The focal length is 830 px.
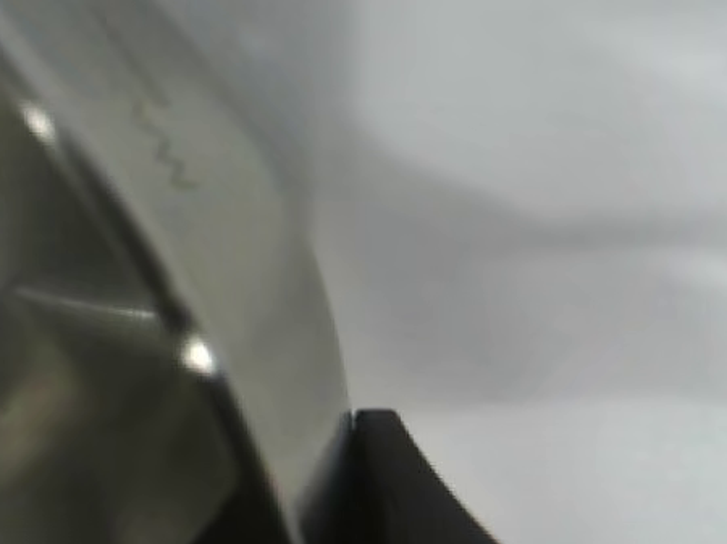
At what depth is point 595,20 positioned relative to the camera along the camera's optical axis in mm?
135

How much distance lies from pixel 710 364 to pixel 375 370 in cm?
5.7

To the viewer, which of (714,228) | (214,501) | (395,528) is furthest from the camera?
(214,501)

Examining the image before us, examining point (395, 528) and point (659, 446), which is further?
point (659, 446)

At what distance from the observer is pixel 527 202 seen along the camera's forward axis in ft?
0.472

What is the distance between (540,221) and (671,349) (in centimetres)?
3.0

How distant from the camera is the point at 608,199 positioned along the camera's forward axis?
0.458ft

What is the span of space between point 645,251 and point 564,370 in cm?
2.5

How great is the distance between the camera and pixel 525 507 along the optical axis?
0.154 metres

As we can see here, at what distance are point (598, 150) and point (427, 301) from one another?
0.129 feet

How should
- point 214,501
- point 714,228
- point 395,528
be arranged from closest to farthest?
point 395,528 < point 714,228 < point 214,501

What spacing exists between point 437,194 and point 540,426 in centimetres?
4.5

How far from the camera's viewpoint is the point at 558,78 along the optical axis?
0.138 m

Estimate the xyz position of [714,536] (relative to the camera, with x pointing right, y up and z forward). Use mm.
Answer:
(59, -45, 145)

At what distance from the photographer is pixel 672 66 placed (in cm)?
13.3

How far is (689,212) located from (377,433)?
6.5 centimetres

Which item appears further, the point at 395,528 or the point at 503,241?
the point at 503,241

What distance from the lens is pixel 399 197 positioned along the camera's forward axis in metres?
0.150

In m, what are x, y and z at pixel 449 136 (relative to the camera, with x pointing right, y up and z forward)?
(0.015, 0.024, 0.146)

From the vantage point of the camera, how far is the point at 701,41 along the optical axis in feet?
0.430

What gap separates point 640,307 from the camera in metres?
0.141

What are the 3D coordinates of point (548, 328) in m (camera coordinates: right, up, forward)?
(0.032, -0.010, 0.147)

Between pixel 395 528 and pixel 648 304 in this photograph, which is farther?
pixel 648 304
